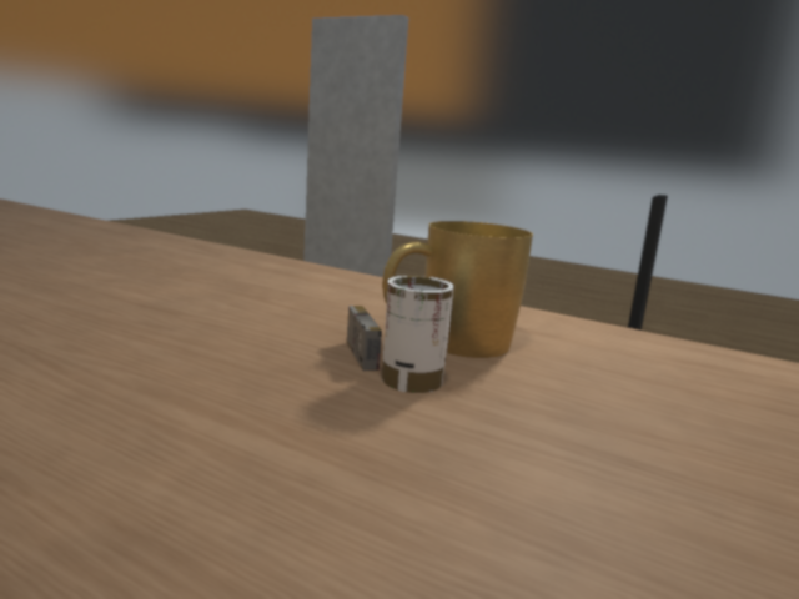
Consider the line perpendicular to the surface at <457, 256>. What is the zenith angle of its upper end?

89 deg.

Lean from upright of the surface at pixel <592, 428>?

90 deg.

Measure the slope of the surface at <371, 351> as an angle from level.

89 deg.

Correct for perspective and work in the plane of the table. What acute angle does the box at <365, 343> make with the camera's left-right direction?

74 deg.

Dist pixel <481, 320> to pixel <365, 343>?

0.105 metres.

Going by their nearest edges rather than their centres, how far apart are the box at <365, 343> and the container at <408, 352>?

0.006 metres.

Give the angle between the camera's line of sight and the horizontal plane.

15 deg.

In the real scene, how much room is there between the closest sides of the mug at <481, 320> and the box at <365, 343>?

0.018 metres.

